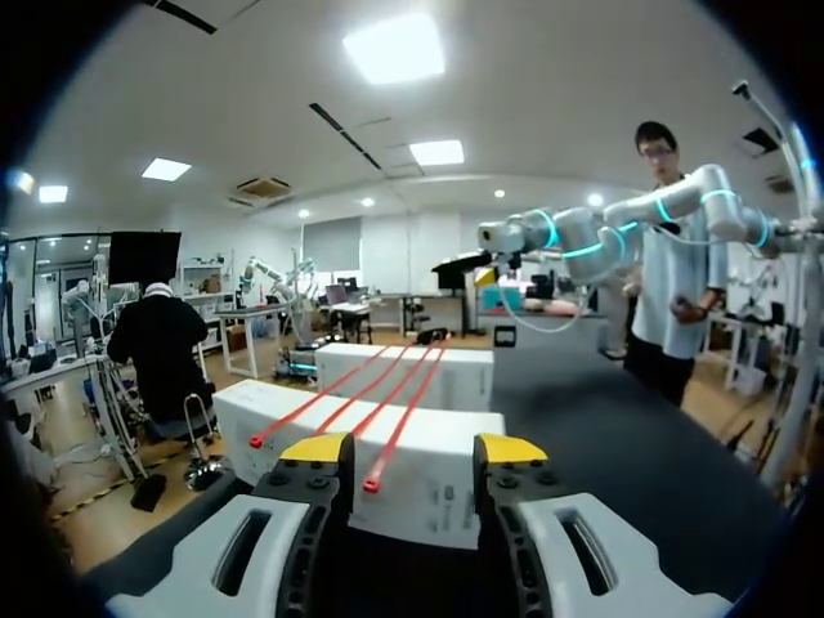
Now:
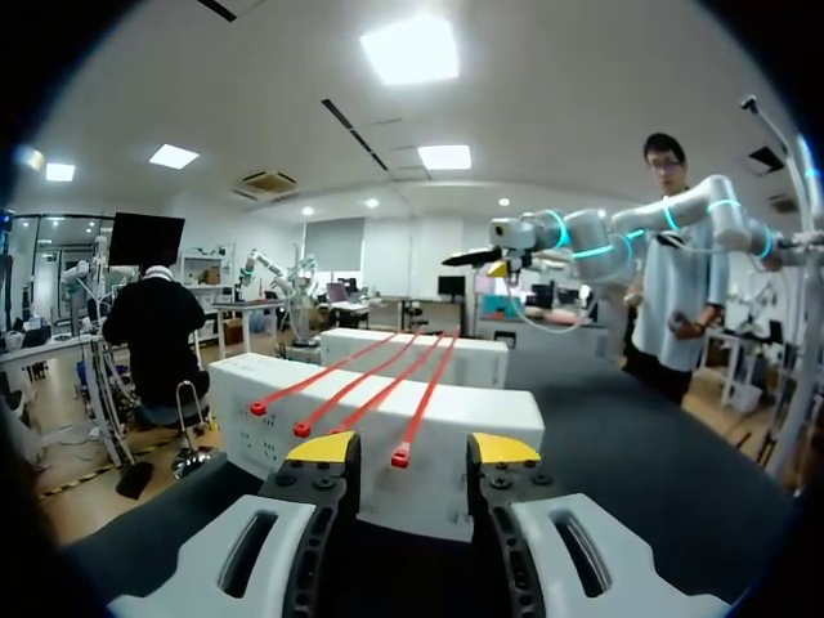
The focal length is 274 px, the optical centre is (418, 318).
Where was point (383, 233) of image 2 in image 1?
[380, 231]
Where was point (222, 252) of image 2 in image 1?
[220, 261]
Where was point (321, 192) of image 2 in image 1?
[316, 194]
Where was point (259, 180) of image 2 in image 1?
[253, 187]
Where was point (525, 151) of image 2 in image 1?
[518, 142]
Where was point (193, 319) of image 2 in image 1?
[195, 335]
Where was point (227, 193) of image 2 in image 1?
[222, 201]
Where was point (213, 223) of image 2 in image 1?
[210, 231]
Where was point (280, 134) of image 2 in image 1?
[270, 140]
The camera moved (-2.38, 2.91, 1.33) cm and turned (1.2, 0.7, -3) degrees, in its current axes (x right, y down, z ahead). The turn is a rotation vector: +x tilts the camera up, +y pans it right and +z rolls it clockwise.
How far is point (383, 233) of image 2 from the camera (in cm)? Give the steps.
In image 1: (380, 231)
Lens distortion: small
Corrected for the turn = (380, 231) rotated by (-1.2, -0.7, 3) degrees = (381, 235)
Parallax in x = 381 − 383 = -2 px, too small to triangulate
Depth by eye ≈ 556.0 cm
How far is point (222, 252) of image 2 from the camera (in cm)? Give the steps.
In image 1: (220, 261)
Lens distortion: too large to triangulate
Depth by eye ≈ 377.1 cm
